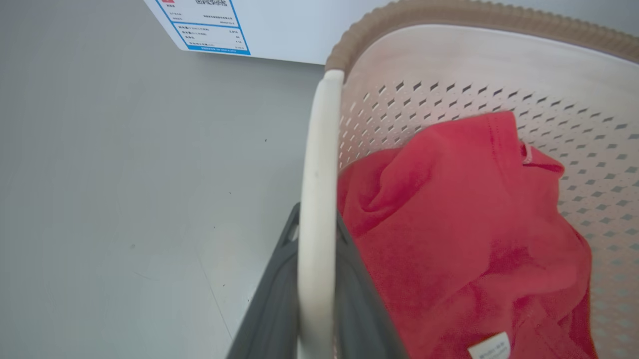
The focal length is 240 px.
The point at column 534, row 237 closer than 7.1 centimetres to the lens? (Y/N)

N

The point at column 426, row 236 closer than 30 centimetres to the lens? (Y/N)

Y

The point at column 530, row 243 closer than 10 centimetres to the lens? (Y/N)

N

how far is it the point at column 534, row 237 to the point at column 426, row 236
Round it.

8 centimetres

